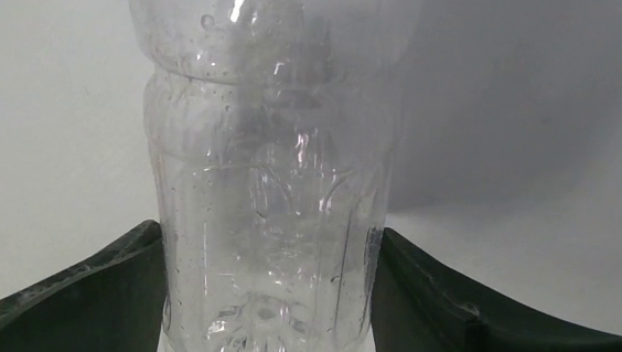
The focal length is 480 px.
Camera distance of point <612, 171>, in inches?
Approx. 5.8 in
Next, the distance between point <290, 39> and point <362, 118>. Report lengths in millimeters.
Approx. 32 mm
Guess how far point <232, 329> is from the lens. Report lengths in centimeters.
Approx. 13.5 cm
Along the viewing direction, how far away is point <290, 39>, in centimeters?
Approx. 12.8 cm
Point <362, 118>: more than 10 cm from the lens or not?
Yes
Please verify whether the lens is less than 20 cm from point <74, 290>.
Yes
